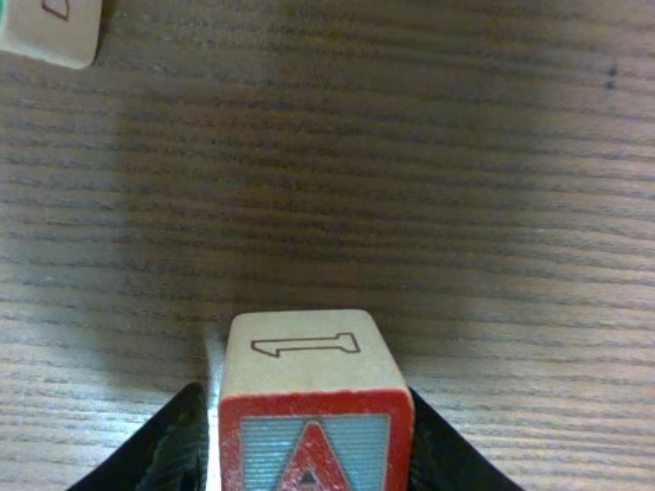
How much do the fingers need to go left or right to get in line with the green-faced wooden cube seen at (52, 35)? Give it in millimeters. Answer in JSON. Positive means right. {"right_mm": -33}
